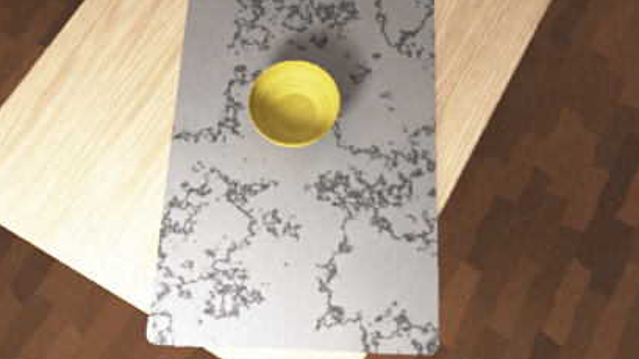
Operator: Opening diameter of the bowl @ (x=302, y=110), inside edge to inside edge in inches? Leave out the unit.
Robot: 4.6
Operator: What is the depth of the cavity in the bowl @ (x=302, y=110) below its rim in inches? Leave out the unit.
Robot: 1.4
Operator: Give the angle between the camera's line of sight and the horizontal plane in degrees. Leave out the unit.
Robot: 73
